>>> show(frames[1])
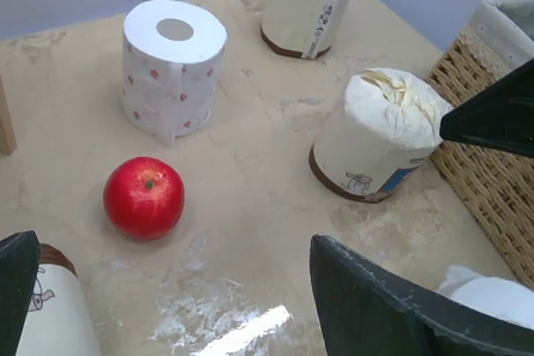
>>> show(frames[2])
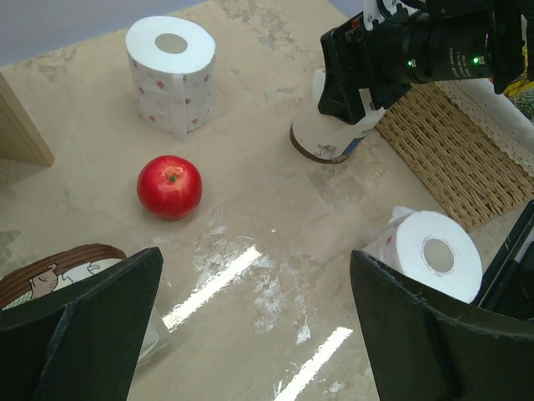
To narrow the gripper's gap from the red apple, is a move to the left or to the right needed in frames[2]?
Left.

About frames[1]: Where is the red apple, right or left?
Left.

